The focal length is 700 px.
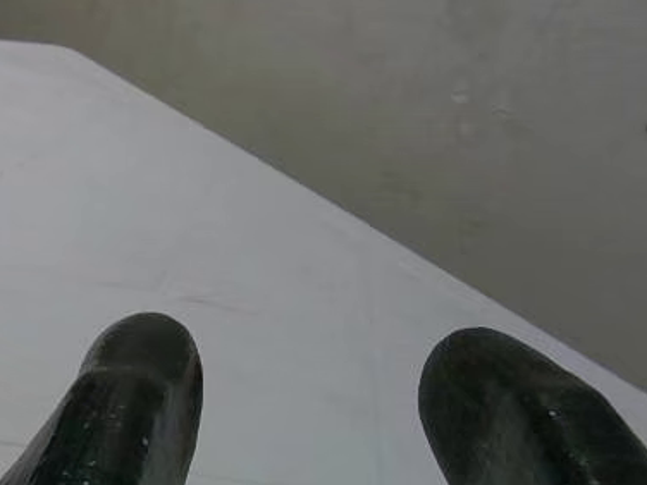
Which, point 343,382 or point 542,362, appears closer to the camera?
point 542,362

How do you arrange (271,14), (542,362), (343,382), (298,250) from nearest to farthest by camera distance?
1. (542,362)
2. (343,382)
3. (298,250)
4. (271,14)

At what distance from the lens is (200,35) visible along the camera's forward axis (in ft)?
2.751

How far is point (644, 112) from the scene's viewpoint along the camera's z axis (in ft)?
1.824

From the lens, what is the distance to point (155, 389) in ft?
0.240

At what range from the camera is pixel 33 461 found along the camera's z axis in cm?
6.2

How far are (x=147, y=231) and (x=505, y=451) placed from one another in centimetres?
34.4

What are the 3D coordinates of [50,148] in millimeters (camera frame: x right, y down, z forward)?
(-189, -65, 472)

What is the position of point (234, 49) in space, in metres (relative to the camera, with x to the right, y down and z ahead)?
(-0.104, -0.227, 0.825)

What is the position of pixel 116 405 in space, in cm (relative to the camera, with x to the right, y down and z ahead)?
(-2.1, 1.7, 6.8)

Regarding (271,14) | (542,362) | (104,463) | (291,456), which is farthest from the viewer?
(271,14)

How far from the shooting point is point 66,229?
368 mm

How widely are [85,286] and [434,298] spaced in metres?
0.217

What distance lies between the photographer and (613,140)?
572 millimetres

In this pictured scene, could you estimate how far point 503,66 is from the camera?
0.636m

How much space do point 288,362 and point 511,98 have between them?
0.404 meters

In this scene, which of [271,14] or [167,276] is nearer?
[167,276]

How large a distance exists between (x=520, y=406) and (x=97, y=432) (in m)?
0.046

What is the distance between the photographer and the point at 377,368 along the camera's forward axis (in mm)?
339

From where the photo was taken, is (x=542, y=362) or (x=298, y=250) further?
(x=298, y=250)

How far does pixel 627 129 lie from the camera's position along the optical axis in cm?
56.5

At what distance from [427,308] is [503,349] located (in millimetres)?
332
